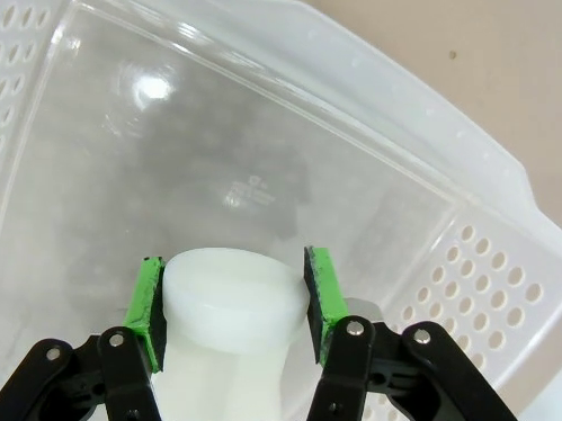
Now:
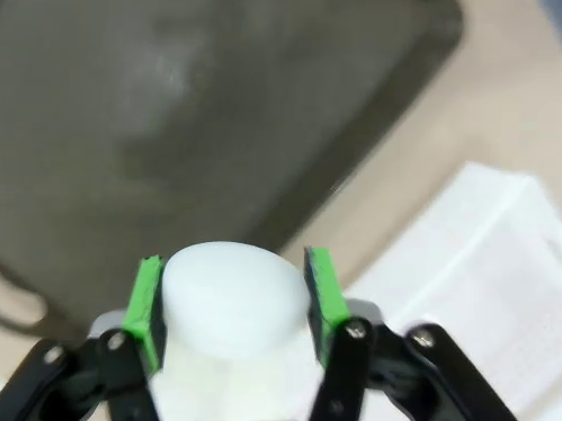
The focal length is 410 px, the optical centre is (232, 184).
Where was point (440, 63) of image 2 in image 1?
out of view
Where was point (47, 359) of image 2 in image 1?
on the gripper
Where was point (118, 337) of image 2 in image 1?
on the gripper
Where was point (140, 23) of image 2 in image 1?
out of view
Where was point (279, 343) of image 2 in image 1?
moved
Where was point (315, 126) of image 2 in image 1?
out of view
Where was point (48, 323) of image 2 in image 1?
out of view
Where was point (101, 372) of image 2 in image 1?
on the gripper
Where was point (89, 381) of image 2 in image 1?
on the gripper
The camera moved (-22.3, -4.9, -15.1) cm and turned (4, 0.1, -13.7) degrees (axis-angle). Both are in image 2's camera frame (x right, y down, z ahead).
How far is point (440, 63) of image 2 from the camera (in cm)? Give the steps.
In image 1: out of view, so can't triangulate
Depth ≈ 23.1 cm
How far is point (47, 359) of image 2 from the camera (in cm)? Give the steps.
In image 1: it moves with the camera, so can't triangulate
Depth ≈ 9.3 cm
